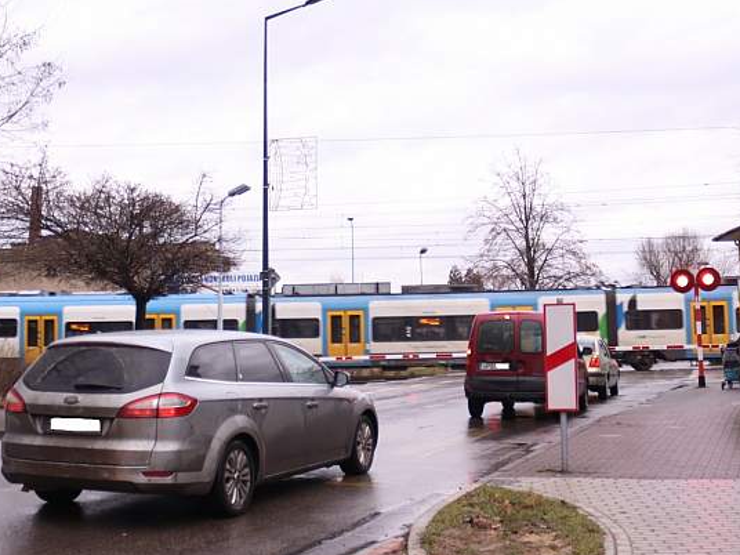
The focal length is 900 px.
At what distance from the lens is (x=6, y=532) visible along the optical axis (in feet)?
22.9

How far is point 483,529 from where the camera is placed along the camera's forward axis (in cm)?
667

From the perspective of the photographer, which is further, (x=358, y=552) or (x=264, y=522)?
(x=264, y=522)

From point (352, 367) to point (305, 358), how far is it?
30040 millimetres

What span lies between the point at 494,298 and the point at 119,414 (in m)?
31.5

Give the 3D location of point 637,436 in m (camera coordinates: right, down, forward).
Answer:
(3.74, 2.24, 12.71)

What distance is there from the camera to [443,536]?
6359 millimetres

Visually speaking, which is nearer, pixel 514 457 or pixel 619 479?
pixel 619 479

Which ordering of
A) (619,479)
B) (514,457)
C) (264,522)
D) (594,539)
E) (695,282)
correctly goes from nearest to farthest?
(594,539)
(264,522)
(619,479)
(514,457)
(695,282)

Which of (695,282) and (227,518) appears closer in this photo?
(227,518)

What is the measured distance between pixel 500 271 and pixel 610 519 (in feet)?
139

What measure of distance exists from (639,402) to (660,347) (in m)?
18.8

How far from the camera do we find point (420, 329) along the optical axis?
125 feet

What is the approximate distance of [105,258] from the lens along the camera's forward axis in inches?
1005

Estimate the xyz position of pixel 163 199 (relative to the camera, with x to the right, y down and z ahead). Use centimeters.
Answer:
(-621, -234, 2704)

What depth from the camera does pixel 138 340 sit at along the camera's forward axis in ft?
25.1

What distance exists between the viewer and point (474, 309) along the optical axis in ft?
124

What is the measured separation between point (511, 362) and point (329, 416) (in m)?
8.16

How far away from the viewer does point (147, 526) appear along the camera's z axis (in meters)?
7.27

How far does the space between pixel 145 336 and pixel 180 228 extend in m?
19.4

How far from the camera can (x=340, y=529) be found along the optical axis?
7.28m

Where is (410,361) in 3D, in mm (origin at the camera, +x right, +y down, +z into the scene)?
(1717, 3538, 38171)

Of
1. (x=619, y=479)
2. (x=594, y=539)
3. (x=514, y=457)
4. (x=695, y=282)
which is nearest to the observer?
(x=594, y=539)
